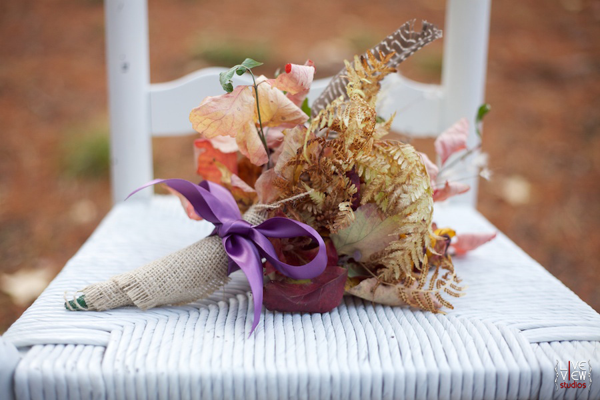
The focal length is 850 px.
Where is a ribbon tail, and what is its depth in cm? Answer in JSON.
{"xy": [249, 268], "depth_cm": 63.1}
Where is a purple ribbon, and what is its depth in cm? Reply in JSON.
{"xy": [247, 237], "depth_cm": 65.7}
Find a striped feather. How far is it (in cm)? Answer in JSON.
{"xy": [386, 46], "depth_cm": 67.9}
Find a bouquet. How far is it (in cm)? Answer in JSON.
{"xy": [309, 199], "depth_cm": 65.0}
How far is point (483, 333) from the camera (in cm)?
63.0
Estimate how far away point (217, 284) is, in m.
0.672
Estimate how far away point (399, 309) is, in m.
0.670
